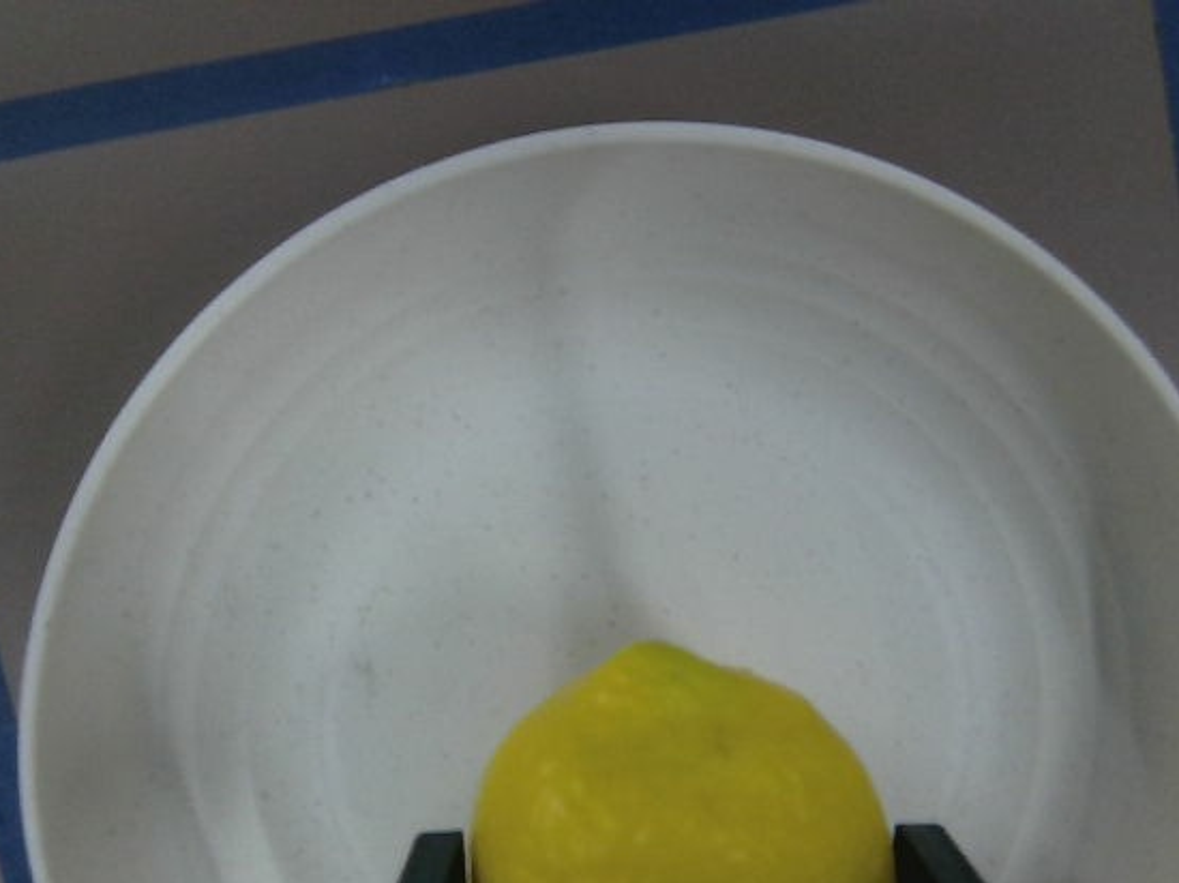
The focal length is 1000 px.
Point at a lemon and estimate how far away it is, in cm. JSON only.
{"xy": [680, 841], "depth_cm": 13.4}
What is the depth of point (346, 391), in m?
0.167
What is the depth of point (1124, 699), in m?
0.177
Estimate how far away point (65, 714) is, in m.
0.156
